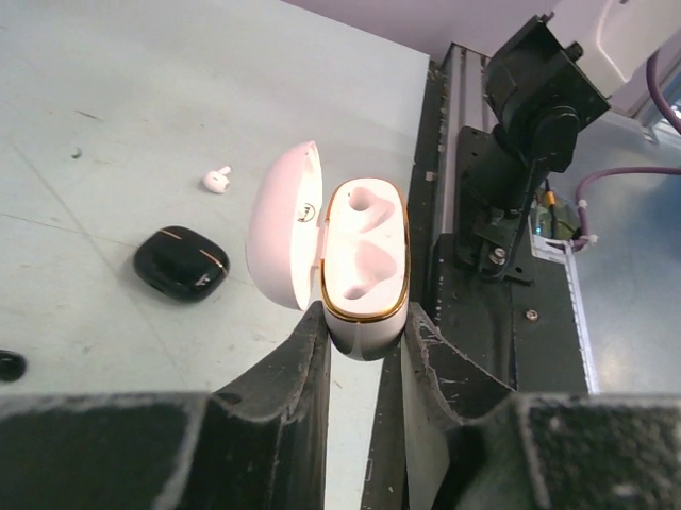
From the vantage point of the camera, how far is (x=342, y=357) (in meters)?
0.294

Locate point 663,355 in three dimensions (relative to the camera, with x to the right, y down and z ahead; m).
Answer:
(0.267, 0.083, 0.353)

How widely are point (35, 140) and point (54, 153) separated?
0.061 ft

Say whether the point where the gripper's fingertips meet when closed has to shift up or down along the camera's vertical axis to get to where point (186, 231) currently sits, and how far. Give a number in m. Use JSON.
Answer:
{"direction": "up", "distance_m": 0.033}

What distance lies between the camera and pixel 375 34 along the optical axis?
646 millimetres

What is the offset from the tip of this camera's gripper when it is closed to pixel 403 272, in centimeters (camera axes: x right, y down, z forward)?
(0.6, -1.4, -3.4)

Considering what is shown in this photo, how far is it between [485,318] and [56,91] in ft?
1.263

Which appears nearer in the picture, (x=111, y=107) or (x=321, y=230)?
(x=321, y=230)

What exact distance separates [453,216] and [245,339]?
21.2cm

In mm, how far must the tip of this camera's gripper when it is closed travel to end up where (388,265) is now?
37

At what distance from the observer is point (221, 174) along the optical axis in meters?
0.355

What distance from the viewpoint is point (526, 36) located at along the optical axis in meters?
0.318

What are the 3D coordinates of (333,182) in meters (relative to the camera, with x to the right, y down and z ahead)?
(-0.005, -0.063, 0.397)

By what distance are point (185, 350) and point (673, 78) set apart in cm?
70.1

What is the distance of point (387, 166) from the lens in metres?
0.428

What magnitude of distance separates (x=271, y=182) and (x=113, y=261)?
226mm

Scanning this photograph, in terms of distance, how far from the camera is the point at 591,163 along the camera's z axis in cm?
52.1

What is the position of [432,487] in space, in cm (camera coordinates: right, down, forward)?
(1.5, 3.7, 7.1)

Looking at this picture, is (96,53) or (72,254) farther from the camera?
(96,53)

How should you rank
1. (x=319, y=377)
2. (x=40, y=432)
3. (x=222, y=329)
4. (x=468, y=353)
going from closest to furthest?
(x=40, y=432) → (x=319, y=377) → (x=222, y=329) → (x=468, y=353)

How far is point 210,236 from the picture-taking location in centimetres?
33.1

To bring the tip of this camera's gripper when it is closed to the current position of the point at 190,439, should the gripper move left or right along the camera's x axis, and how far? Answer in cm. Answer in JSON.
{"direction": "left", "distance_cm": 2.3}

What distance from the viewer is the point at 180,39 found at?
47.7 cm

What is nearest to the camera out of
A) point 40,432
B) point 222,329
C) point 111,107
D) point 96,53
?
point 40,432

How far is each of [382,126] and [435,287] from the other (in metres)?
0.200

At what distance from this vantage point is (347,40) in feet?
1.857
